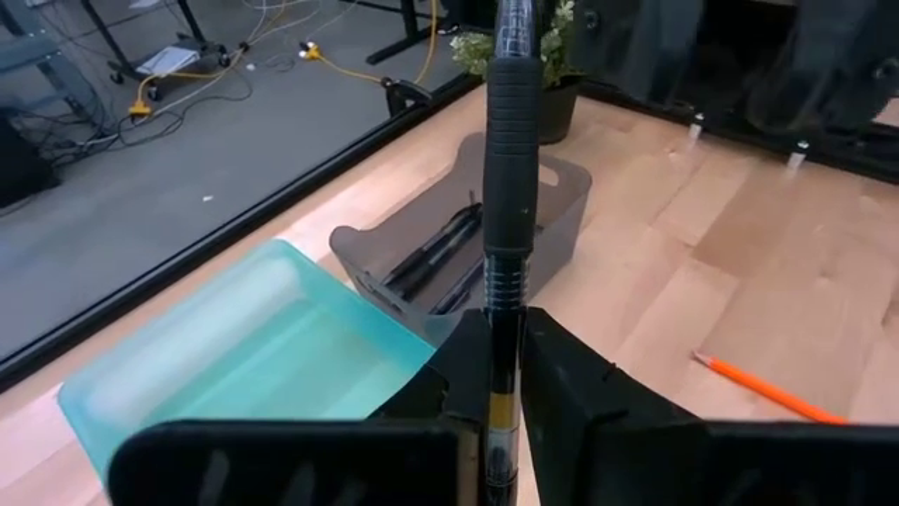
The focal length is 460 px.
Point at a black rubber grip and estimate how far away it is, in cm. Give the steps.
Position in the image: (513, 72)
Edge pixels: (508, 255), (515, 58)
Size in the image = √((515 - 508)² + (255 - 58)²) = 197 px
Real size ≈ 3.6 cm
Distance from the camera = focal length × real size / size in the image = 460 × 3.6 / 197 = 8.4 cm
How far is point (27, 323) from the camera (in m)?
1.658
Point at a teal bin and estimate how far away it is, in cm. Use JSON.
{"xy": [273, 349], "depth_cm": 39.2}
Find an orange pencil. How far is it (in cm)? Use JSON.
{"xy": [719, 366], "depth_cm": 34.0}
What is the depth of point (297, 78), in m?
2.885
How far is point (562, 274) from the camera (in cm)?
41.7
